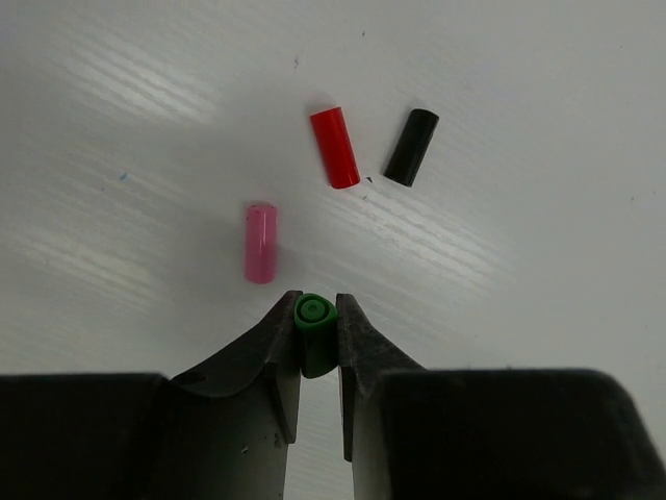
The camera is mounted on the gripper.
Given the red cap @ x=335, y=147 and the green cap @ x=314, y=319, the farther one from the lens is the red cap.
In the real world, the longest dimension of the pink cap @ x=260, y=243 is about three centimetres.
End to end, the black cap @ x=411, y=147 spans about three centimetres.
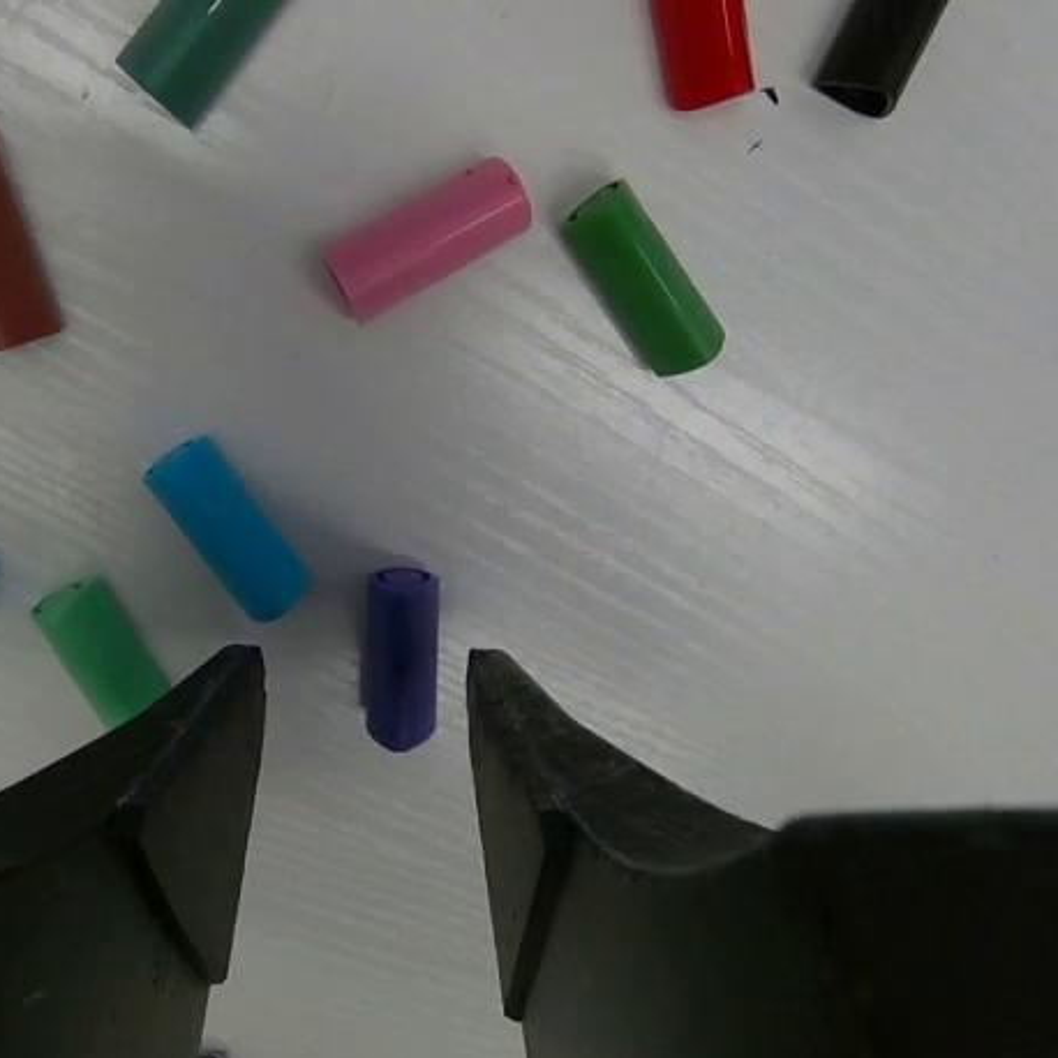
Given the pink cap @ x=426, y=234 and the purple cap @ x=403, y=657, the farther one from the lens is the purple cap.
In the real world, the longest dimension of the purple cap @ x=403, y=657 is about three centimetres.
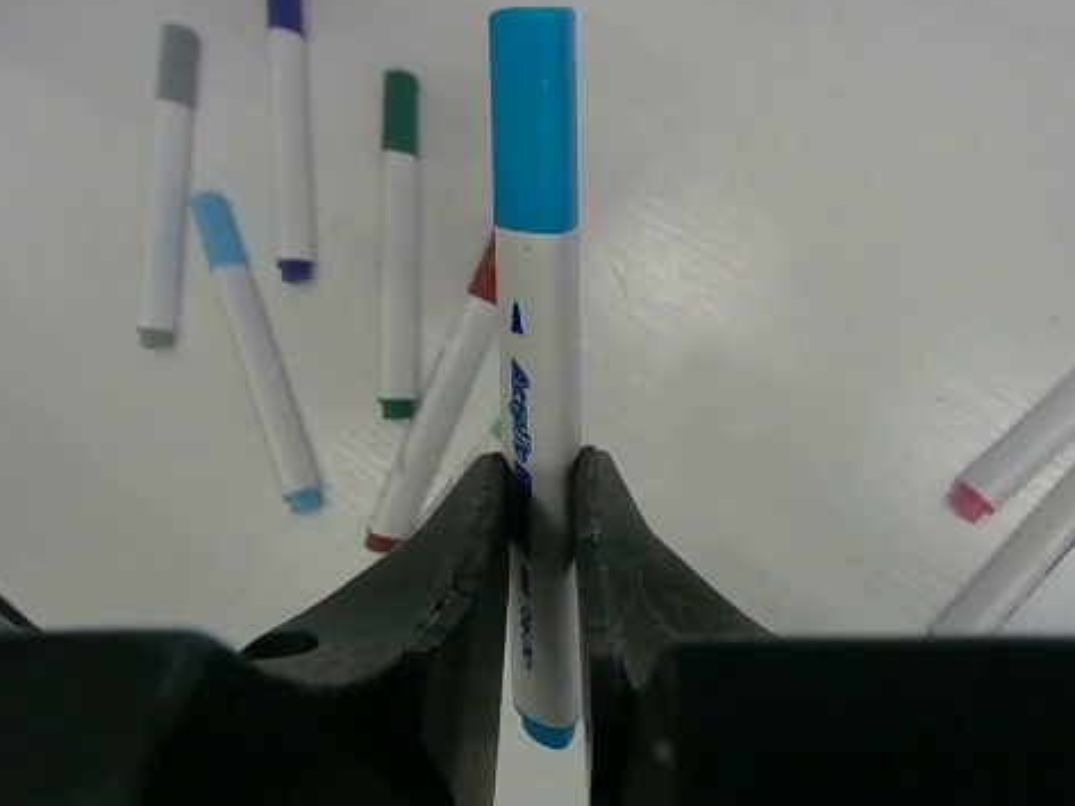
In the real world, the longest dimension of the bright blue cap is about three centimetres.
